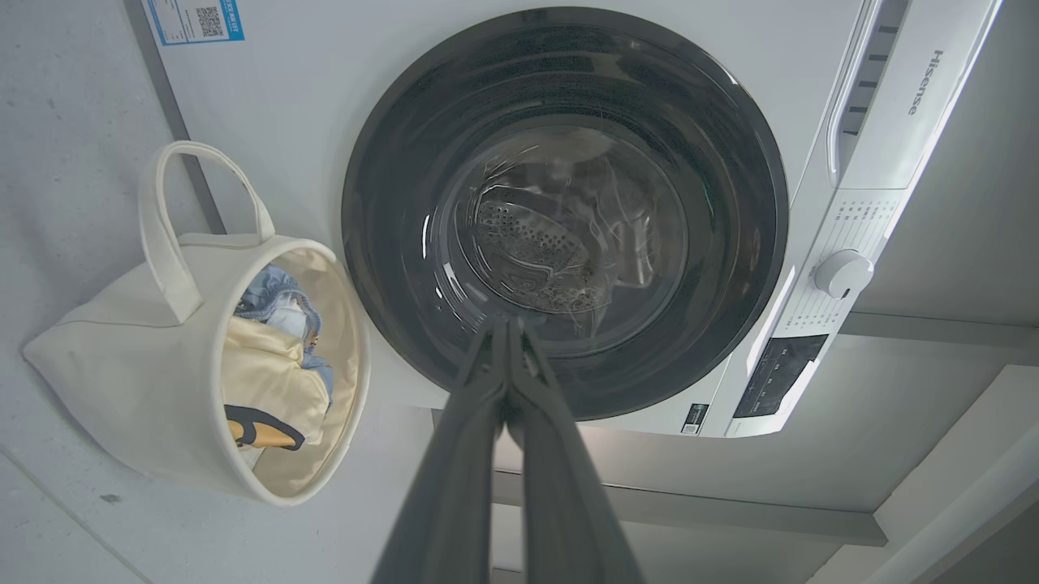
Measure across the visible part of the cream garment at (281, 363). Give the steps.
Physical size ≈ 8.4 cm
Edge pixels: (262, 410), (293, 337)
Apparent size = √((293 - 262)² + (410 - 337)²) = 79 px
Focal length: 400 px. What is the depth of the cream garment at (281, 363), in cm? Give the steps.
Depth = focal length × physical size / apparent size = 400 × 8.4 / 79 = 42.5 cm
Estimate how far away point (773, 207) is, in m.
0.37
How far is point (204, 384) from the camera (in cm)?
31.2
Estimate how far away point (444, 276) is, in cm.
52.8
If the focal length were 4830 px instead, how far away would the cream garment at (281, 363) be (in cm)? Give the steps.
Depth = focal length × physical size / apparent size = 4830 × 8.4 / 79 = 513.6 cm
